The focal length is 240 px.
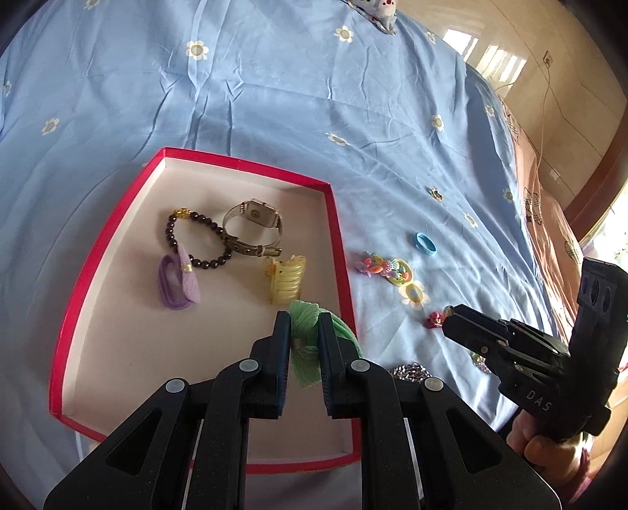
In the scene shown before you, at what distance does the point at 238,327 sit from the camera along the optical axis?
17.4cm

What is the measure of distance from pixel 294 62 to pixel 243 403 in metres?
0.54

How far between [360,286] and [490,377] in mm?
212

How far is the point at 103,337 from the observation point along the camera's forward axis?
0.13 meters

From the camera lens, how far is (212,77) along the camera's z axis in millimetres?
326

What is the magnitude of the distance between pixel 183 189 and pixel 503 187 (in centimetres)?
79.8

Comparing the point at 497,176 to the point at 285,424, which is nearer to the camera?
the point at 285,424

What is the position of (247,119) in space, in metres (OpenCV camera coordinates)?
(-0.093, -0.236, 0.358)

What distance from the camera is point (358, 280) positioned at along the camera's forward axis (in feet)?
0.79

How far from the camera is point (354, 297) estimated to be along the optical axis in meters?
0.23

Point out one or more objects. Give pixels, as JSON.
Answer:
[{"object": "pinkish checked blanket", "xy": [550, 219]}, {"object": "tiled floor", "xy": [550, 79]}]

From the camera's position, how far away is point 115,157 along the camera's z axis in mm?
241

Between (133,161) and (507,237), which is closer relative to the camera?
(133,161)

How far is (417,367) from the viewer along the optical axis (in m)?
0.19

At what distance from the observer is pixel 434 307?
0.821ft

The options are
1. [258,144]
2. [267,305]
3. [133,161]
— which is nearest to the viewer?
[267,305]

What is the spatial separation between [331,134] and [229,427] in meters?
0.46

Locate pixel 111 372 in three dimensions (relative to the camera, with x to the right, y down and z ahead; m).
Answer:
(-0.133, 0.080, 0.115)
